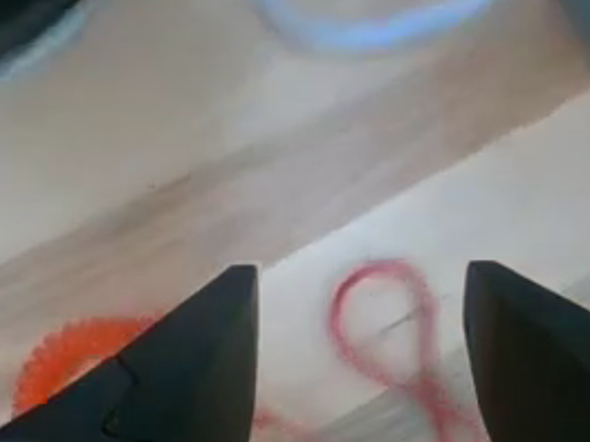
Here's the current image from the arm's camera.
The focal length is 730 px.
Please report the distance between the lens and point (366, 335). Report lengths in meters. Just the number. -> 0.197
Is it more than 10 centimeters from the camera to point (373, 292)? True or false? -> True.
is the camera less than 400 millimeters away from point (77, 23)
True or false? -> True.
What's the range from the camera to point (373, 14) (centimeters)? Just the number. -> 20.8
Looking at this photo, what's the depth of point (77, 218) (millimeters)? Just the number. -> 207
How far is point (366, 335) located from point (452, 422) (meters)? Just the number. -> 0.031
